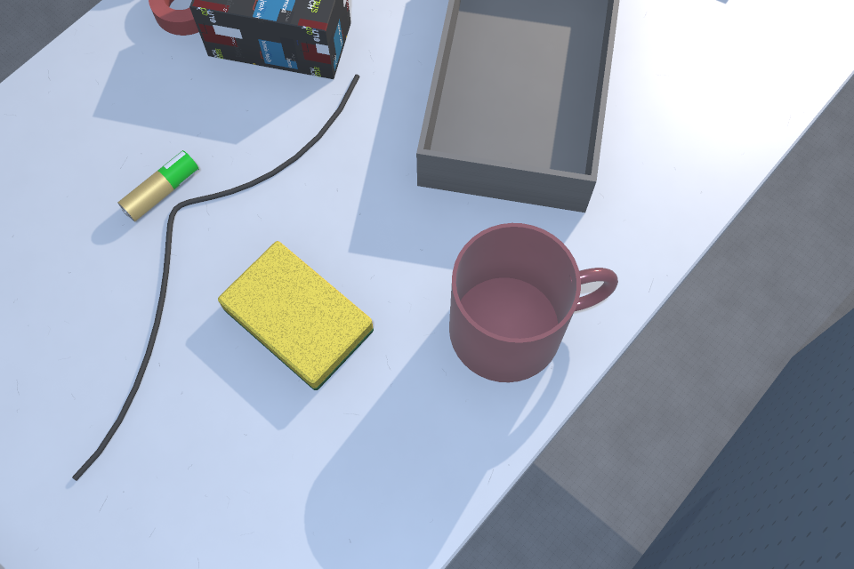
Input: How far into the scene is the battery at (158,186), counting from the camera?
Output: 75.6 centimetres
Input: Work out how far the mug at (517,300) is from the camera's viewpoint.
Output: 73.4 centimetres
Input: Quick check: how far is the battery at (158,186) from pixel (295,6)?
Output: 18.8 centimetres
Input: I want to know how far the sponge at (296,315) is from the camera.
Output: 70.8 centimetres
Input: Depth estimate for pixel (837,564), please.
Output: 64.4 centimetres
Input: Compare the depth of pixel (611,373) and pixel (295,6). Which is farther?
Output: pixel (611,373)
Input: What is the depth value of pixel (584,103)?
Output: 80.3 centimetres
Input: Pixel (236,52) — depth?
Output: 80.9 centimetres
